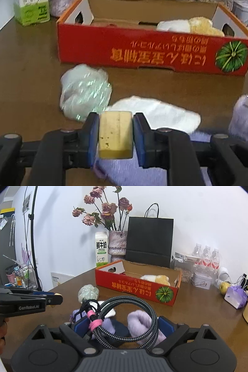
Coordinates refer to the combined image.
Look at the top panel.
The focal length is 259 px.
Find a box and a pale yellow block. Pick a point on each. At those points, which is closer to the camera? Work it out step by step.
Box: pixel (153, 48), depth ~ 40.0 cm
Pale yellow block: pixel (115, 138), depth ~ 12.8 cm
Depths: 12.8 < 40.0
Closer to the camera: pale yellow block
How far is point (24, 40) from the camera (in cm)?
51.1
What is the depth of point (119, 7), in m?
0.604
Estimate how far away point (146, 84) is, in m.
0.381
